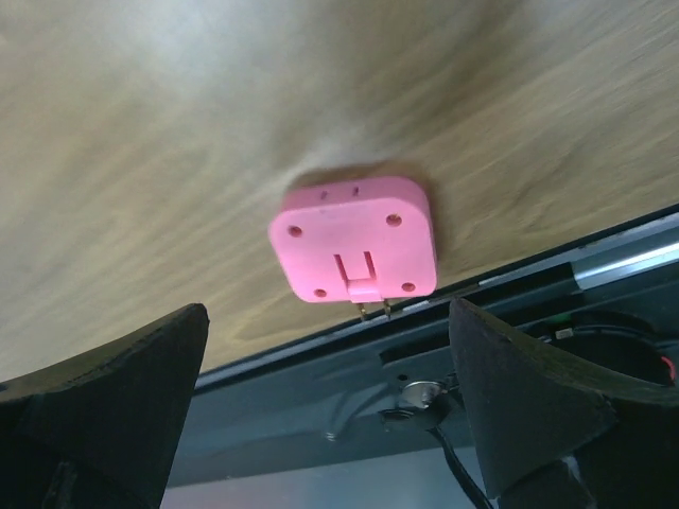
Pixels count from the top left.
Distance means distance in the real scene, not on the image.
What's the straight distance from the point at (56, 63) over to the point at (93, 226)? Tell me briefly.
Roughly 81 millimeters.
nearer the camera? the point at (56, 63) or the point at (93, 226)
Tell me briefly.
The point at (56, 63).
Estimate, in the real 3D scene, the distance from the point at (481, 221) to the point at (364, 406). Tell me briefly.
My estimate is 166 millimeters.
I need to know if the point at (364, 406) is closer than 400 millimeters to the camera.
yes
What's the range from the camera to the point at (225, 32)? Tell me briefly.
137 millimeters.
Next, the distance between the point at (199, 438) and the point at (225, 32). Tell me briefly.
Around 331 millimeters.
